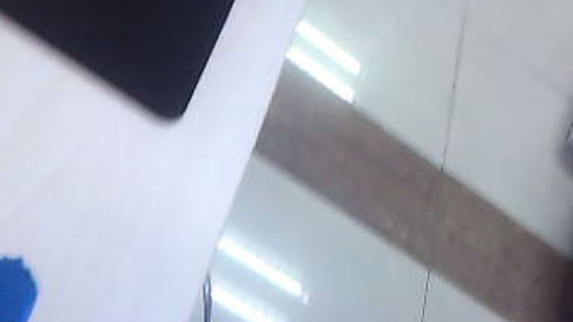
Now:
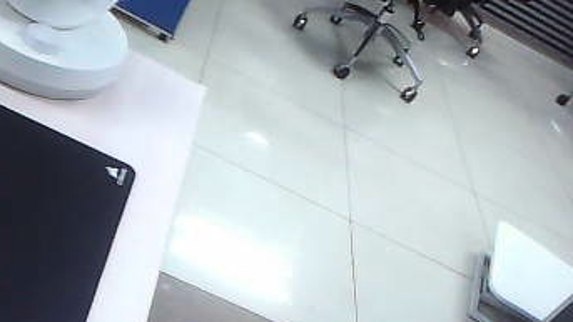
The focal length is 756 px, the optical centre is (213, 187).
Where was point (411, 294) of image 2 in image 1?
[511, 111]
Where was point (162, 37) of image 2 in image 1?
out of view
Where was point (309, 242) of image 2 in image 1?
[416, 34]
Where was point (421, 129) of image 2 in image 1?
out of view
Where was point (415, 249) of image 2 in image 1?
[526, 64]
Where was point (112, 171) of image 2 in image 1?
out of view
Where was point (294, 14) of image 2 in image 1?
out of view
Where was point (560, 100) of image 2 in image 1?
out of view
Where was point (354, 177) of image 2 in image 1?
out of view
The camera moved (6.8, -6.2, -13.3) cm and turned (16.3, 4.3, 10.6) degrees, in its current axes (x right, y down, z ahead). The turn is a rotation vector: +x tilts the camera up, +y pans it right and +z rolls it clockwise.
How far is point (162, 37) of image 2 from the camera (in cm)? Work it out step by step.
Match in image 1: out of view, so can't triangulate
Depth ≈ 271.4 cm
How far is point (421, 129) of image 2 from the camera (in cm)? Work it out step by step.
Match in image 1: out of view, so can't triangulate
Depth ≈ 319.7 cm
